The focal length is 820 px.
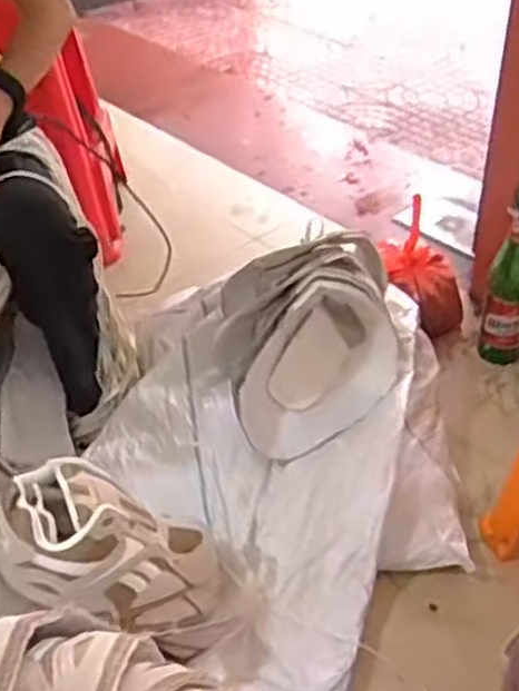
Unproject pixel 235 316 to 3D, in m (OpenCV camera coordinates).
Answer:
(-0.031, -0.038, 1.095)

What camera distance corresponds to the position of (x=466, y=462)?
3.870 feet

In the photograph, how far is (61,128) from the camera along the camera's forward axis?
4.834ft

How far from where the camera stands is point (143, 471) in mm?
1116

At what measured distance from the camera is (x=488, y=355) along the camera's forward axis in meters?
1.344

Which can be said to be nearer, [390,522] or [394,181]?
[390,522]

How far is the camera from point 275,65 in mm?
2557

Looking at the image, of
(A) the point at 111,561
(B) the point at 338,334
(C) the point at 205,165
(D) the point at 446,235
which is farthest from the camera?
(C) the point at 205,165

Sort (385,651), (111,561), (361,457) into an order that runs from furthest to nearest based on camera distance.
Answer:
1. (361,457)
2. (385,651)
3. (111,561)

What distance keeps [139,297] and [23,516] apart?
31.13 inches

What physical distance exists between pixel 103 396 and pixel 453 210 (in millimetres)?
862

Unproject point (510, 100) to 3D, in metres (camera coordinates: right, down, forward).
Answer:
(0.392, -0.382, 1.301)

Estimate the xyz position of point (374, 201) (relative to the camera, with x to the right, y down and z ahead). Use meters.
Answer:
(0.243, -0.302, 1.752)

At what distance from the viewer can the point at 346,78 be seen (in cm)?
247.2

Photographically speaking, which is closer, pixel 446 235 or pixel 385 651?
pixel 385 651

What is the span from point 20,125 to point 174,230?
2.400 feet

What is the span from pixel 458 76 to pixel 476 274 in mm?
1119

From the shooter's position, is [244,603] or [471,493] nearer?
[244,603]

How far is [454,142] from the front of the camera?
2075 millimetres

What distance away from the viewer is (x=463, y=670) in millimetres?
938

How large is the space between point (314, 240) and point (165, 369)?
11.59 inches

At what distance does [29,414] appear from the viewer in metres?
1.163

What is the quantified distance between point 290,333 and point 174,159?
0.901m
